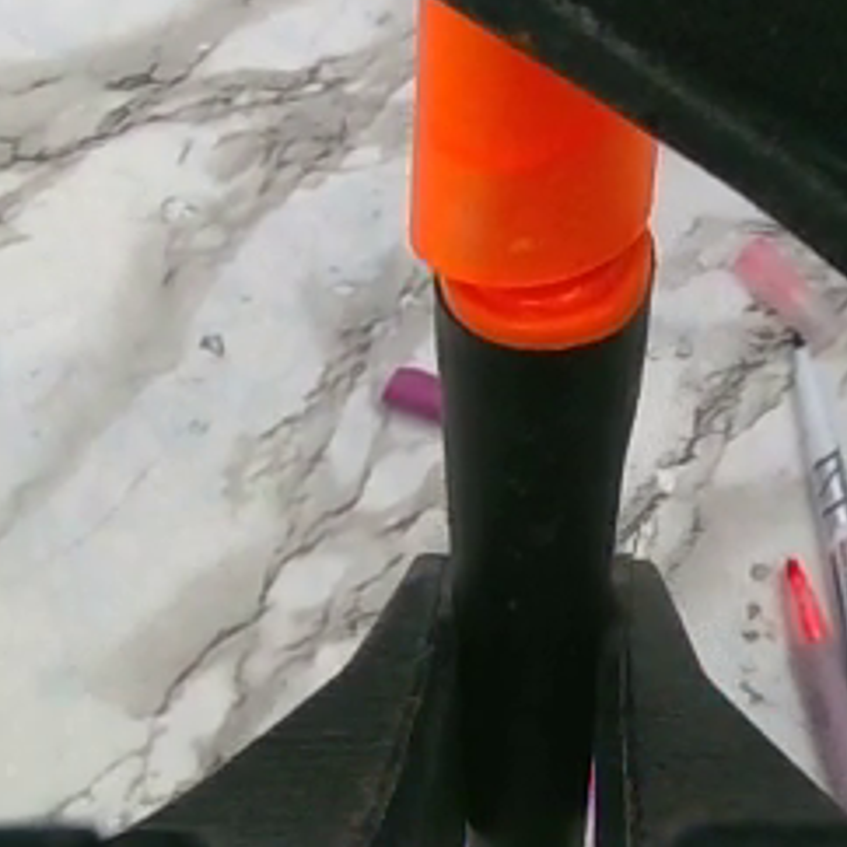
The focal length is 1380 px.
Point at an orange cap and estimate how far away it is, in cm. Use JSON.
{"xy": [530, 187], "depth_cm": 8.9}
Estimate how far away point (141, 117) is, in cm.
40.9
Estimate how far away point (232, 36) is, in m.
0.429
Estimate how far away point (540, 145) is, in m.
0.087
